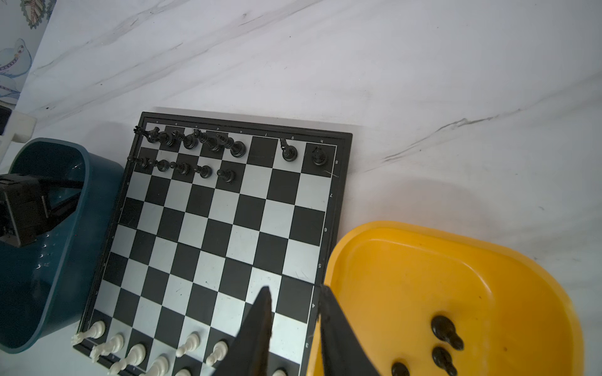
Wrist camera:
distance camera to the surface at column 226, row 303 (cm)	24.0
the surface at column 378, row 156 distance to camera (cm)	24.6
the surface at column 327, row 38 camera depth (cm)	29.2
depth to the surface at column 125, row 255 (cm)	28.7
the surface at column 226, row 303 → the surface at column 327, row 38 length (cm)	34.3
